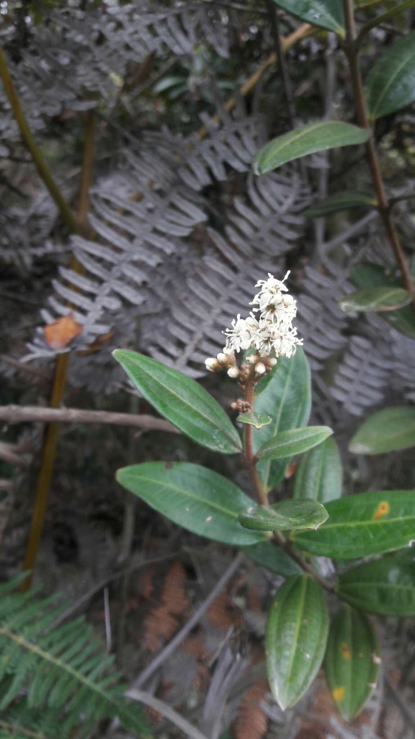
How far is the green leaf at [192, 499] from me, looking through this camera? No need to be exact.
Answer: around 35 centimetres
How far is point [75, 52] from me, looking through this camera? No need to be exact.
Answer: around 44 centimetres
How far is the white flower cluster from me, looking through this camera? No need to be exact.
Answer: around 27 centimetres
How far is point [67, 43] from me, looking through this camera? No need to be exact.
Answer: around 44 centimetres
How far is the dry stick at [61, 366] from me, looking through this camera? No need to be exact.
Answer: around 47 centimetres
How far is point [358, 524] from me, looking through this camera? No need to be exact.
Answer: around 32 centimetres
